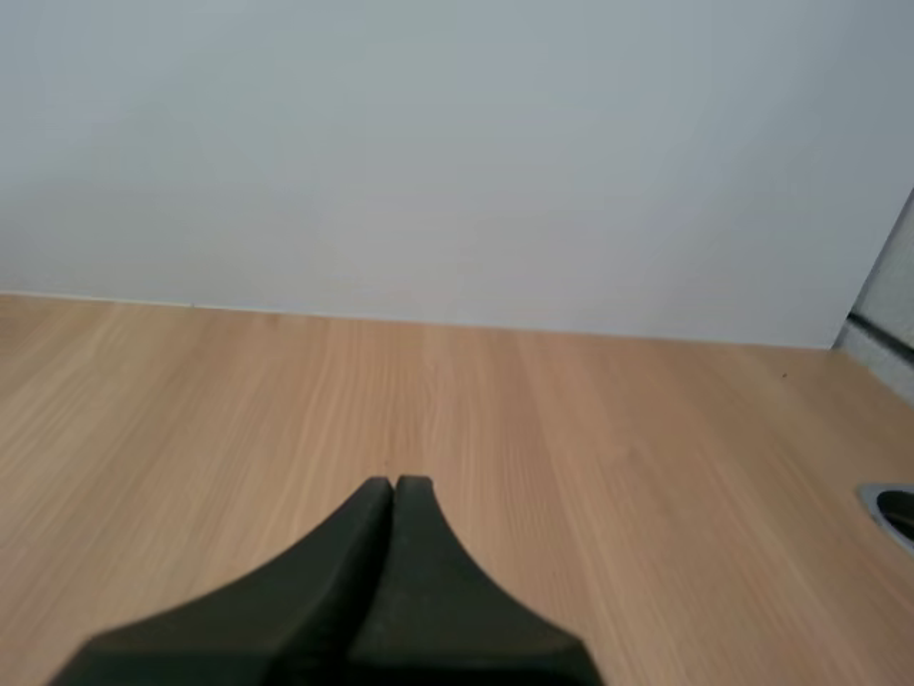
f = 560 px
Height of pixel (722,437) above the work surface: 0.0 cm
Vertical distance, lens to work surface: 24.2 cm
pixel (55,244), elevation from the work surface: 4.7 cm
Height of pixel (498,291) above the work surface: 3.6 cm
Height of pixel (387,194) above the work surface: 11.3 cm
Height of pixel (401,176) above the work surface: 12.8 cm
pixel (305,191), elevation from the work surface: 11.0 cm
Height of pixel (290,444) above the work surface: 0.0 cm
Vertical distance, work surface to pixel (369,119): 16.8 cm
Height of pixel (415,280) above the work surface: 4.0 cm
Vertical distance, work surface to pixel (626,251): 8.2 cm
